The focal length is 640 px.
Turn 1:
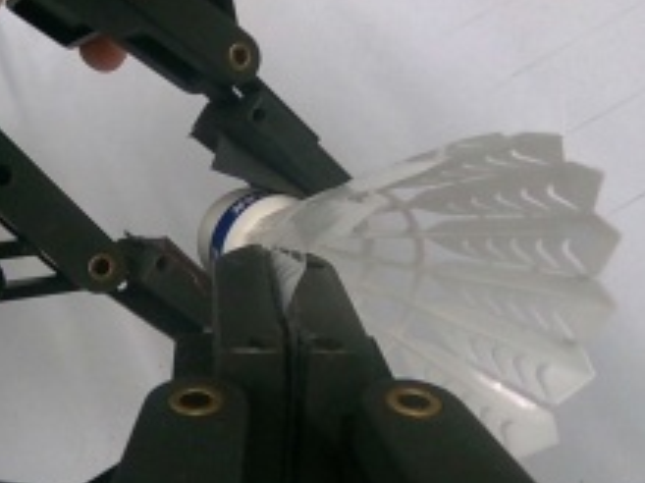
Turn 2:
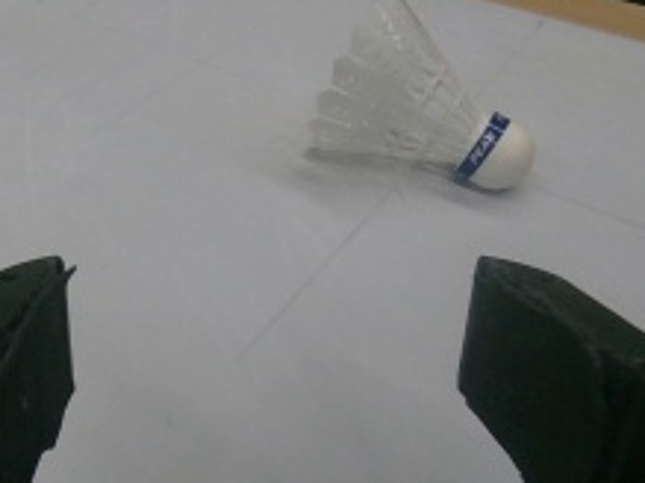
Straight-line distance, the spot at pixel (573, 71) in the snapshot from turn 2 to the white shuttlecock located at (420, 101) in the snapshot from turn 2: 12.7 cm.
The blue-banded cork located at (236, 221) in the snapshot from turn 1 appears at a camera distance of 12.4 cm.
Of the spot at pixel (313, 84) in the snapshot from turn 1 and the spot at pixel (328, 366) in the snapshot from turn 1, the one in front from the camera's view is the spot at pixel (328, 366) in the snapshot from turn 1.
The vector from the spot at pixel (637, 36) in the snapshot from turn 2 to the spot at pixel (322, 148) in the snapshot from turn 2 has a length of 21.4 cm.
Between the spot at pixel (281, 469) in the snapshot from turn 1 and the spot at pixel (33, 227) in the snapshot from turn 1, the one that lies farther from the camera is the spot at pixel (33, 227) in the snapshot from turn 1.
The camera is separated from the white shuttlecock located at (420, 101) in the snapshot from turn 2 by 24.1 cm.
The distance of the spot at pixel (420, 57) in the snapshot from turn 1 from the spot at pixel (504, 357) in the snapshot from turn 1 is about 15.0 cm.
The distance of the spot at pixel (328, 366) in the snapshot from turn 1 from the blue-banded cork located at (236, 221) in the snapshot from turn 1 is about 5.3 cm.
